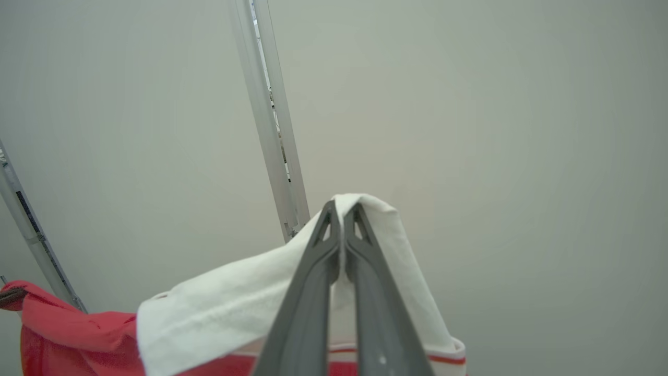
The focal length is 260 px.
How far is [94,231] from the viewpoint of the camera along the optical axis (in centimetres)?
79.7

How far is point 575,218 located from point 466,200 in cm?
17.7

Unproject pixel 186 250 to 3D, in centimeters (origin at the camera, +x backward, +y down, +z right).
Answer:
(-70.6, 17.5, -40.9)

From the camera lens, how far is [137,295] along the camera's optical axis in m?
0.828

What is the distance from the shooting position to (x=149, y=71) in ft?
1.886

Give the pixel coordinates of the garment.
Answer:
[219,308]

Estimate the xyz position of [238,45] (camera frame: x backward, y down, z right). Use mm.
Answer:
(-494, -276, -185)

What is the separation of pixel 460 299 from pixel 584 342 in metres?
0.248

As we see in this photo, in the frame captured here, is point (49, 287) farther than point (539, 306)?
Yes

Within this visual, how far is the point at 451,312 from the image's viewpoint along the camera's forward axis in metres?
0.536

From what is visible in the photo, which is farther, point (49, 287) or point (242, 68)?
point (49, 287)

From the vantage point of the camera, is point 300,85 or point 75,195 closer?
point 300,85

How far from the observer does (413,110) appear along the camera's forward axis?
0.447 m

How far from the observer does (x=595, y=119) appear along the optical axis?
377mm

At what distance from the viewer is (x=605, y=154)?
1.266ft

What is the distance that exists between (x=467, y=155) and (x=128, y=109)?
77.8cm

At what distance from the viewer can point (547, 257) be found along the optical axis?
0.453m

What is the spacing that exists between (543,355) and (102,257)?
124.7 centimetres
